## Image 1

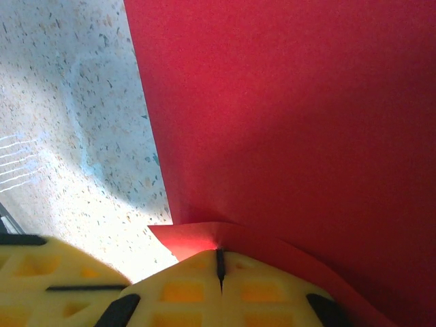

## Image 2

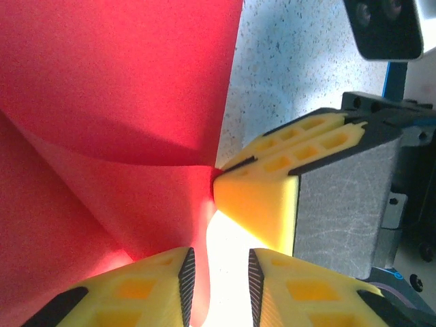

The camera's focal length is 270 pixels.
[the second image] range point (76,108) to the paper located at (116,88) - 0.6 inches
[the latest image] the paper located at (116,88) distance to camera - 3.3 inches
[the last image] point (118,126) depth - 3.4 inches
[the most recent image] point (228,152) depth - 5.5 inches
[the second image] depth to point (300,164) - 3.7 inches
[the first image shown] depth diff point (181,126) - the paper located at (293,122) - 0.9 inches
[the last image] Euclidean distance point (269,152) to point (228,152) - 1.1 inches
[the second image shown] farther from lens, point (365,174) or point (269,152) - Point (269,152)
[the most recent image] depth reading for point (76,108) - 3.0 inches
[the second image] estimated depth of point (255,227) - 4.2 inches
